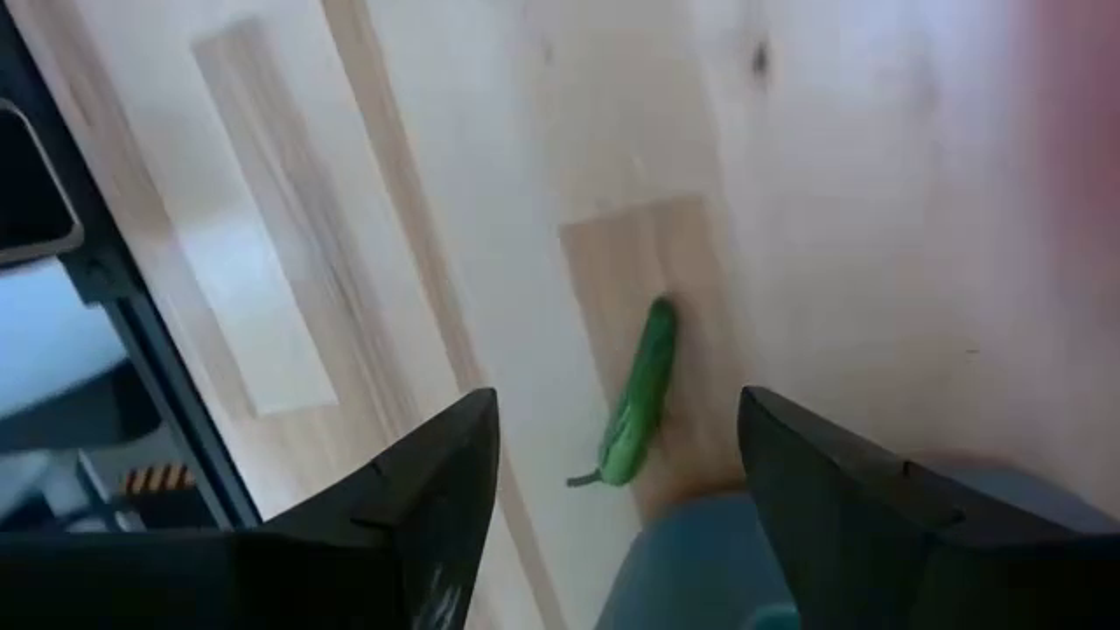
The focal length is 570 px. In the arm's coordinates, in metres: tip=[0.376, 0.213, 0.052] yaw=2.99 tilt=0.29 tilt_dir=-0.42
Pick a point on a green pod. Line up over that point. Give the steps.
Green pod: pixel (637, 396)
Where the gripper would land: (654, 347)
Error right in the picture ≈ -0.003 m
Error up in the picture ≈ -0.014 m
Picture right, in the arm's axes = (cos(yaw), sin(yaw)) = (cos(2.99), sin(2.99)) = (-0.989, 0.151)
Picture up, in the arm's axes = (-sin(yaw), cos(yaw)) = (-0.151, -0.989)
Move = error right × picture right + error up × picture up = -0.003 × (-0.989, 0.151) + (-0.014) × (-0.151, -0.989) = (0.005, 0.013) m
New position = tip + move = (0.376, 0.213) + (0.005, 0.013) = (0.381, 0.226) m
Length of the move = √(0.005² + 0.013²) = 0.014 m
Lined up before moving (within 0.02 m)? 0.014 < 0.02, so yes
